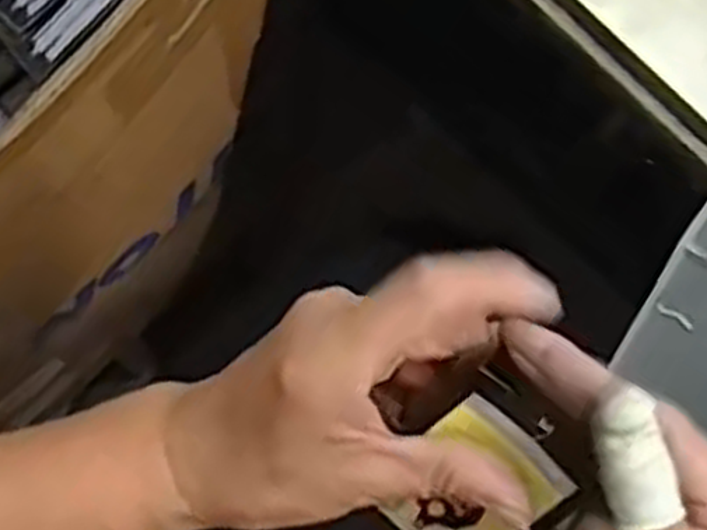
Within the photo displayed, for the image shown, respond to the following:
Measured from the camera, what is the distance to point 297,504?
347mm

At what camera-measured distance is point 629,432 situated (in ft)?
0.979

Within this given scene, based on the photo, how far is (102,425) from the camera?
0.374m

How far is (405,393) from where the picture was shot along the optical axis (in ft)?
1.203

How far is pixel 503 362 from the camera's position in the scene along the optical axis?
0.336 metres

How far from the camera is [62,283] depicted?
0.654 m

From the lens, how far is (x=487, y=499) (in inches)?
13.10

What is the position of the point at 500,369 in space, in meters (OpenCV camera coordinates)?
(0.046, 0.032, 0.336)

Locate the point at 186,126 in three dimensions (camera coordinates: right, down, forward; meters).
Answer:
(-0.096, -0.081, 0.628)

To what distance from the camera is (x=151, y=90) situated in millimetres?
542

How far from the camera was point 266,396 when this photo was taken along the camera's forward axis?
1.065 ft

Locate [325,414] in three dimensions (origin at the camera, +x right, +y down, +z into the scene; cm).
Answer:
(-0.8, 4.3, 32.5)
